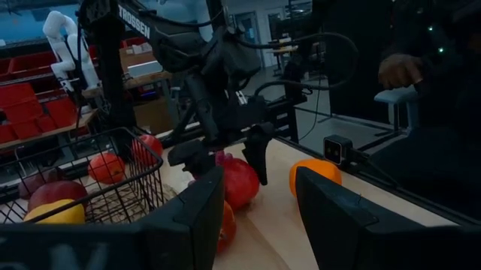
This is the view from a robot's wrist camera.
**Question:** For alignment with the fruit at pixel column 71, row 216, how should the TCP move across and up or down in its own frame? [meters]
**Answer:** Left: 0.264 meters, then down: 0.176 meters.

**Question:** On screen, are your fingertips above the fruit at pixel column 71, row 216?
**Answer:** Yes.

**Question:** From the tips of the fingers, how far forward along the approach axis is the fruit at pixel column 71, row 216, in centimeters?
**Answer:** 19.7 centimeters.

